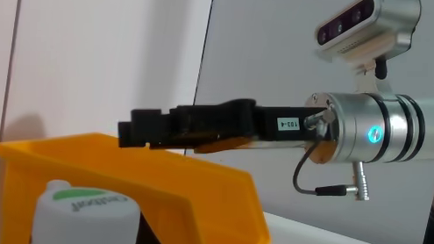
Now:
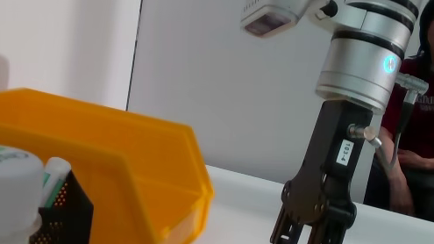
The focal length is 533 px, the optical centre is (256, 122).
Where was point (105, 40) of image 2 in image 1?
[169, 87]
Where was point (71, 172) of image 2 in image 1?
[141, 213]
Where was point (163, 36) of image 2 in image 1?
[223, 84]
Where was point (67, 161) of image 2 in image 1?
[136, 202]
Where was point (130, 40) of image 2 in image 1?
[191, 87]
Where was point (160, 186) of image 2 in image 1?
[218, 230]
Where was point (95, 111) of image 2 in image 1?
[160, 155]
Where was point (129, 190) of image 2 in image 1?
[193, 233]
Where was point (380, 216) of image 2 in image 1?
out of view
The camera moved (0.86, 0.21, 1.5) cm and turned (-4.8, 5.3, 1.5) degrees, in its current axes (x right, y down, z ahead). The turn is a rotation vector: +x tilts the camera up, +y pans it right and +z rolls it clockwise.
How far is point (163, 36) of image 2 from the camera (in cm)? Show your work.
In image 1: (223, 84)
Lens distortion: small
With the camera's turn undone = (223, 84) rotated by (4.8, -5.3, -1.5) degrees = (171, 40)
Disparity in x = 171 - 163 = 8 px, too small to triangulate
Estimated depth ≈ 85.3 cm
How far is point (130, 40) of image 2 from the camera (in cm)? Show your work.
In image 1: (191, 87)
Lens distortion: small
With the camera's turn undone = (191, 87) rotated by (4.8, -5.3, -1.5) degrees = (138, 43)
Disparity in x = 138 - 130 = 8 px, too small to triangulate
Estimated depth ≈ 84.4 cm
